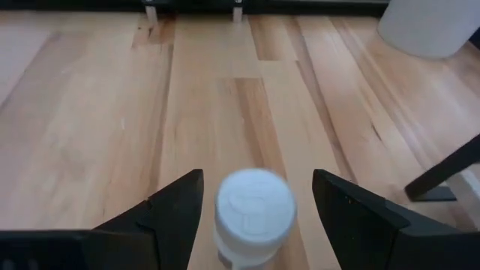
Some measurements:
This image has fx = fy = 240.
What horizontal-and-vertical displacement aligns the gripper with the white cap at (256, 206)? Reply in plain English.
0.4cm left and 0.4cm down.
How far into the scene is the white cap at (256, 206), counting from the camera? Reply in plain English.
About 9.6cm.
